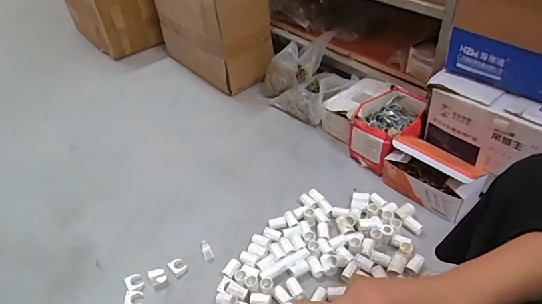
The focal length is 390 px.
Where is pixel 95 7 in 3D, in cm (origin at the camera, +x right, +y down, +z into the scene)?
(-59.2, -48.6, 132.7)

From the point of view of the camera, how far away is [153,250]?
87.6 cm

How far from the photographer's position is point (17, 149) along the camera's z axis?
112.9cm

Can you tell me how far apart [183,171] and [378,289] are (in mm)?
902

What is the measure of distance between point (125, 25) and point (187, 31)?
0.31 metres

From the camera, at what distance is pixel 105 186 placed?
1040 millimetres

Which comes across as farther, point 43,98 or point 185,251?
point 43,98

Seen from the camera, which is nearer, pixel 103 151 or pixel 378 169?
pixel 378 169

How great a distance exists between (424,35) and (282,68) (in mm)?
392

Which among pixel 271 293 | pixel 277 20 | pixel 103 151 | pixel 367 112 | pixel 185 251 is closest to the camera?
pixel 271 293

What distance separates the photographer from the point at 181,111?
4.202 ft

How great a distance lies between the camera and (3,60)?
1.93 metres

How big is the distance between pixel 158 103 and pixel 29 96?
0.49 metres

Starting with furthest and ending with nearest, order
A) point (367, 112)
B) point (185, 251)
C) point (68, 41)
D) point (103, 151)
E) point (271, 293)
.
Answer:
point (68, 41) → point (103, 151) → point (367, 112) → point (185, 251) → point (271, 293)

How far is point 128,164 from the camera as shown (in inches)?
43.77

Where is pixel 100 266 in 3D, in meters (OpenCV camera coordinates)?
(-0.363, 0.244, 0.839)

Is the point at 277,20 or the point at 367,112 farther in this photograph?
the point at 277,20

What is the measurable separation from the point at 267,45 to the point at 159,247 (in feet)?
2.38

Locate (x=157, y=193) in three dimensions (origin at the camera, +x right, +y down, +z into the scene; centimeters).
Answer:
(-29.4, 10.8, 102.4)

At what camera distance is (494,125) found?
2.423ft

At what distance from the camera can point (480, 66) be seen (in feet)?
2.52

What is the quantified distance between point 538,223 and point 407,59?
0.82 m

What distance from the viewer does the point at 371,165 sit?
962 millimetres
